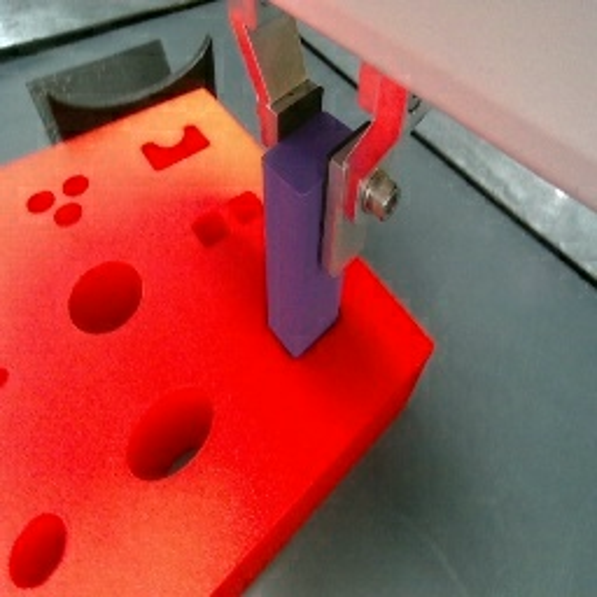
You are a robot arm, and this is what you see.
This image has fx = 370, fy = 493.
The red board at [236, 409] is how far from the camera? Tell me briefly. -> About 16.0cm from the camera.
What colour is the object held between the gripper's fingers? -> Purple
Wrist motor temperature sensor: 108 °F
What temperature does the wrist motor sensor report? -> The wrist motor sensor reports 108 °F.
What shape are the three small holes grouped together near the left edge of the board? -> The three small holes are round.
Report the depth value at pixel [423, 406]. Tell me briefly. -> About 22.2cm from the camera.
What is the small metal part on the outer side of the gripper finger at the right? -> A bolt
